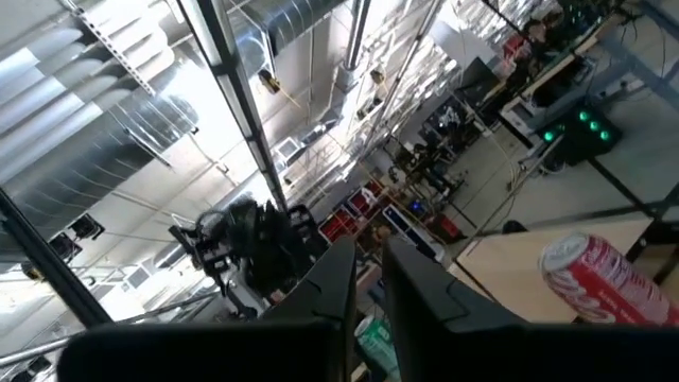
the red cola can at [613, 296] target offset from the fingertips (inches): right 9, down 5 and forward 6
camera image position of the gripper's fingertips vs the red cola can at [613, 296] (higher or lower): higher
